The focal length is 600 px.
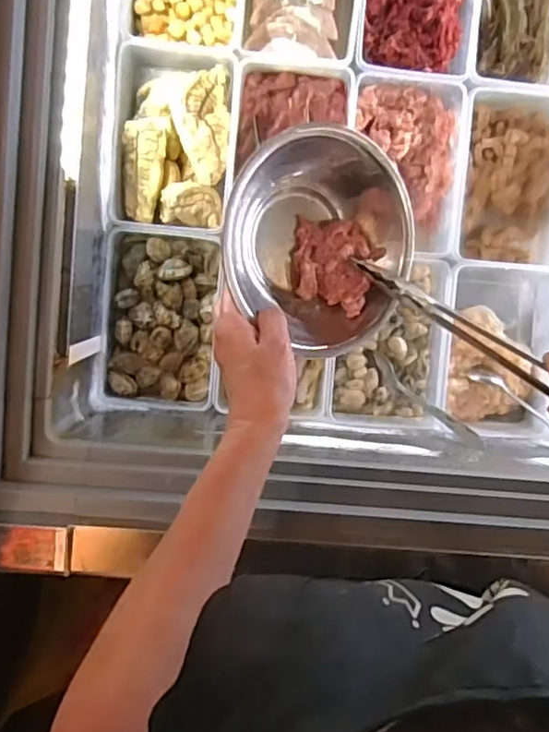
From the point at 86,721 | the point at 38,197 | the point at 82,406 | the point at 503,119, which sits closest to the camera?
the point at 86,721

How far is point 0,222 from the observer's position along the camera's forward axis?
44.2cm

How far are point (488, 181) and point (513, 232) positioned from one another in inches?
2.59

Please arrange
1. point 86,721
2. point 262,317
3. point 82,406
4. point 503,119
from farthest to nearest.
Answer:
point 503,119 → point 82,406 → point 262,317 → point 86,721

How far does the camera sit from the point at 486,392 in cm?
68.4

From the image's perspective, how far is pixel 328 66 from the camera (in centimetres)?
60.9

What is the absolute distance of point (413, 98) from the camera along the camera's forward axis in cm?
62.2

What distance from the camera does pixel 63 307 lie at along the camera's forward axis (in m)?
0.530

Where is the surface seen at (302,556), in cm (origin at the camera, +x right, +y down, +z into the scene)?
(2.2, 14.3, 47.0)

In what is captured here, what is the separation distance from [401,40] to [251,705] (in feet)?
2.122

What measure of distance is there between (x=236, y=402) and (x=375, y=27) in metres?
0.482

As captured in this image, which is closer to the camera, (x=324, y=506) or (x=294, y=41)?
(x=324, y=506)

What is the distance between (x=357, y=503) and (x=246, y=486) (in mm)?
165

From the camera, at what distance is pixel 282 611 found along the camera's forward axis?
0.237 metres

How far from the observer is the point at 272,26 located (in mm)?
608

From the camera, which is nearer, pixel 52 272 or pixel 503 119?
pixel 52 272

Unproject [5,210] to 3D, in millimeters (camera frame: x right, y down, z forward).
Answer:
(-199, -117, 443)

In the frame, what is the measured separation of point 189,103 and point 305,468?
38.3cm

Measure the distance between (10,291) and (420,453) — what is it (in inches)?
15.09

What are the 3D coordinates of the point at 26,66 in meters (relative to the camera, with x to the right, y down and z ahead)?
(-0.184, -0.223, 0.435)

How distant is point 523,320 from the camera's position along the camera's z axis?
0.695m

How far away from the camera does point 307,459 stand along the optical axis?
1.734 feet

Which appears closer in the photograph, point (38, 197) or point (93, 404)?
point (38, 197)
